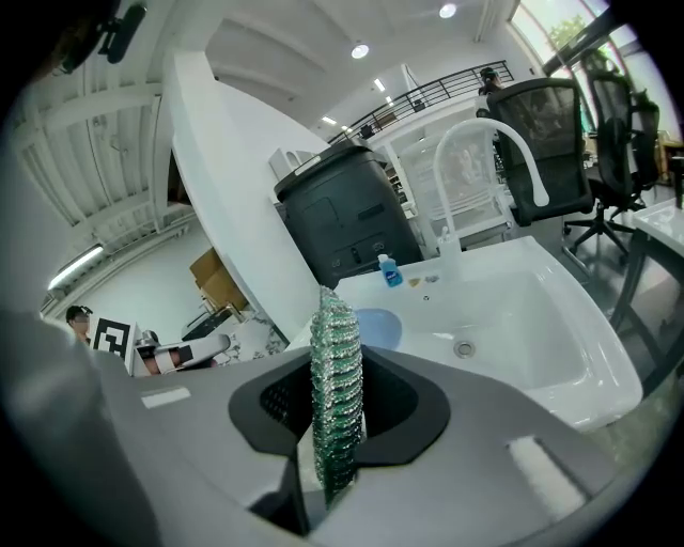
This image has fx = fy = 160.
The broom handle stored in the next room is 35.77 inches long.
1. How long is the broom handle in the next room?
The broom handle is 35.77 inches long.
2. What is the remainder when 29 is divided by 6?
It is 5.
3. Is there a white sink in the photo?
Yes, there is.
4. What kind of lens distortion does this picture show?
It has a strong fisheye look, with curved lines and dark corners.
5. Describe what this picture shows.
A gripper holds a shiny green ridged scrubber in front of a white sink, with a black bin, office chairs and a railed upper level in the background.
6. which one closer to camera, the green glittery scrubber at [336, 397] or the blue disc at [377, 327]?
The green glittery scrubber sits closer.
